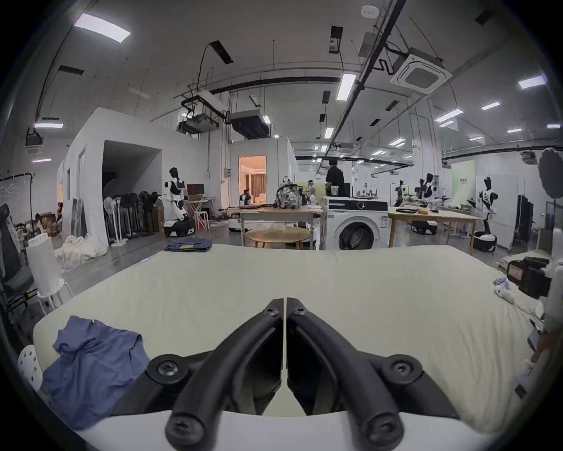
Range to pixel column 268, row 128?
A: 3.82 m
B: 5.73 m

B

Tell me if pixel column 342, row 235 is farther away than pixel column 252, row 175.
A: Yes
B: No

B

How far does pixel column 268, row 128 sit from pixel column 252, row 175?
A: 4.17 m
B: 0.95 m
C: 8.75 m
D: 1.99 m

D

Who's closer to the camera, pixel column 420, row 171 or pixel column 362, row 328?
A: pixel column 362, row 328
B: pixel column 420, row 171

A

Looking at this photo, is pixel column 313, row 164 farther from the camera than pixel column 283, row 166?
A: No
B: Yes

B

Distance between pixel column 342, row 235 and pixel column 362, row 328 please
A: 0.32 m
B: 1.19 m
C: 0.62 m

B

What's the 3D distance pixel column 420, row 171 to pixel column 283, row 166?
A: 5.51 m
B: 11.96 m

A

